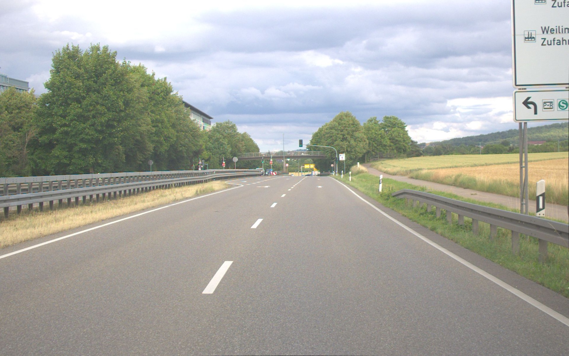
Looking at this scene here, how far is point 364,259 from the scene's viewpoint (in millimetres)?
15917

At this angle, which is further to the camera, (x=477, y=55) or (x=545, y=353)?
(x=477, y=55)

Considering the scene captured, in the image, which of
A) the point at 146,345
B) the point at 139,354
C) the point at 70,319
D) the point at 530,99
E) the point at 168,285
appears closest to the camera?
the point at 139,354

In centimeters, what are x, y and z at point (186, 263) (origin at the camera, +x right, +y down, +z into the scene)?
(-143, 133, 1519)

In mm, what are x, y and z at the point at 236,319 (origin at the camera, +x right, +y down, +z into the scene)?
(-443, 1400, 9834)

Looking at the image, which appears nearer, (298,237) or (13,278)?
(13,278)

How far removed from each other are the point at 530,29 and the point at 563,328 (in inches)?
436

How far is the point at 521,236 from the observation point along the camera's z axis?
17.1 metres

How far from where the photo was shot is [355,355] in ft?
26.0

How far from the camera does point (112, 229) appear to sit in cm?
2211

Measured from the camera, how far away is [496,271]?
14080 mm

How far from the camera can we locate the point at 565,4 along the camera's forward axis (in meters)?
19.2

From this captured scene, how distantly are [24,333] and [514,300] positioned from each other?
527 cm

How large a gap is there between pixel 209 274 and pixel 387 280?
2395 millimetres

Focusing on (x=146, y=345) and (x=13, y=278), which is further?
(x=13, y=278)

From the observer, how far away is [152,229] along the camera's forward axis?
2252 centimetres

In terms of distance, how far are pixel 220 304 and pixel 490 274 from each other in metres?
4.50

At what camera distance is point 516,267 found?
48.2ft

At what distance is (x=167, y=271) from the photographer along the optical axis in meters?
14.1

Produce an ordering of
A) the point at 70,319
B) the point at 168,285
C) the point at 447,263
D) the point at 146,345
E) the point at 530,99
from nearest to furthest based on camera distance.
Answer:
the point at 146,345 < the point at 70,319 < the point at 168,285 < the point at 447,263 < the point at 530,99

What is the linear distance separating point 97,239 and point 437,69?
7.34 m

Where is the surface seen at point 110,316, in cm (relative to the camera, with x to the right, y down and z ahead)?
(-170, 140, 1007)

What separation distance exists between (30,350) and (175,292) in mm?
3638
